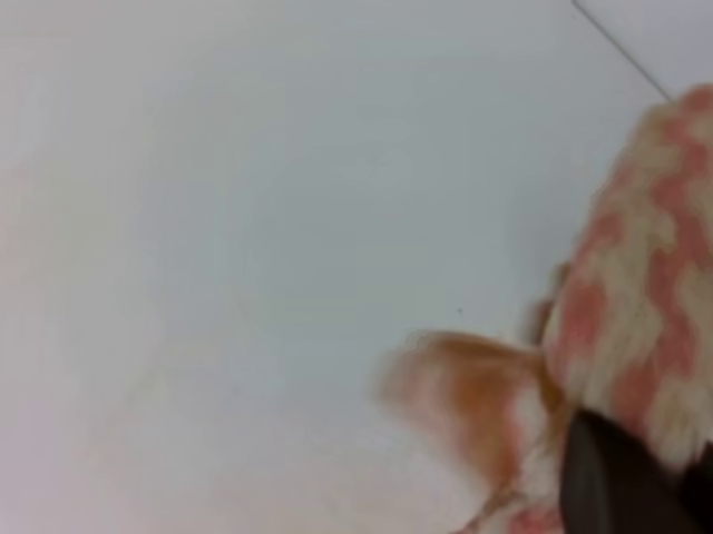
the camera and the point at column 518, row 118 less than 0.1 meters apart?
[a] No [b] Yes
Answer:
[a]
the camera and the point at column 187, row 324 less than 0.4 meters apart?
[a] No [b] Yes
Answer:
[b]
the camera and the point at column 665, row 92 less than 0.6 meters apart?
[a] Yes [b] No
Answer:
[a]
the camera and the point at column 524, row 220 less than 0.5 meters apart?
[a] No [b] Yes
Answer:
[b]
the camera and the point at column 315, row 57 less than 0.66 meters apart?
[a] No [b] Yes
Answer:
[b]
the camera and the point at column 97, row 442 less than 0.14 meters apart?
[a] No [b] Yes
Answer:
[a]
